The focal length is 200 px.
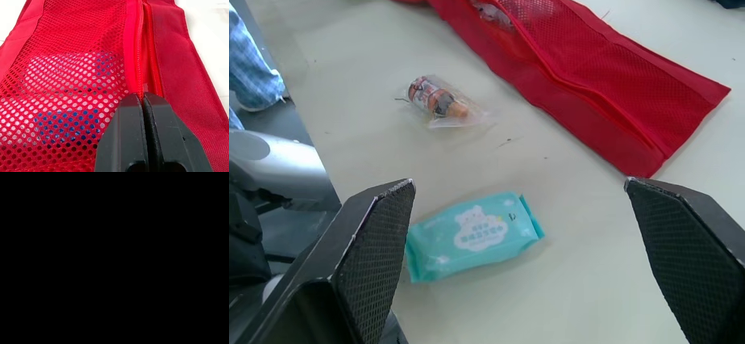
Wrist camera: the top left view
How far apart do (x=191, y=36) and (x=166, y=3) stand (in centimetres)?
4.7

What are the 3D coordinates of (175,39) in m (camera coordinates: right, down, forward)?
(0.049, -0.038, 0.161)

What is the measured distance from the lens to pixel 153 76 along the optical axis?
0.133 meters

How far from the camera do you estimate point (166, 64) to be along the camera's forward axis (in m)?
0.143

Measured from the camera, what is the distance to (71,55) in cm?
14.0

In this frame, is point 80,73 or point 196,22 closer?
point 80,73

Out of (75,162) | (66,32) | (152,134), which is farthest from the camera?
(66,32)

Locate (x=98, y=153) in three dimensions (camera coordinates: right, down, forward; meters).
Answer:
(-0.005, 0.021, 0.064)

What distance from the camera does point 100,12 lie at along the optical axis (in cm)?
17.2

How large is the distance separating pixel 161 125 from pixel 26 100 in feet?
0.292

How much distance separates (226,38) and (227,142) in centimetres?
9.7

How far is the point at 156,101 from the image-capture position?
0.083 metres

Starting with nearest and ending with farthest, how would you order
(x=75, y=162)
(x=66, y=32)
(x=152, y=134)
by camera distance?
(x=152, y=134)
(x=75, y=162)
(x=66, y=32)

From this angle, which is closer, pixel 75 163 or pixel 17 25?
pixel 75 163

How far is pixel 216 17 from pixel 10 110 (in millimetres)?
185

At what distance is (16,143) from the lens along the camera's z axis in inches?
4.28

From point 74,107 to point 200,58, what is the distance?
0.101 metres

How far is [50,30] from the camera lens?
0.169 metres

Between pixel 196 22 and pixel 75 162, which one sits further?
pixel 196 22

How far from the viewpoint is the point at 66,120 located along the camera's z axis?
0.111 metres

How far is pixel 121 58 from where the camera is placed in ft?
0.423

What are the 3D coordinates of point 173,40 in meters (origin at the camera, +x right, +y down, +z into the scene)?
(0.047, -0.037, 0.159)

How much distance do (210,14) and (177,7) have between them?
31 mm
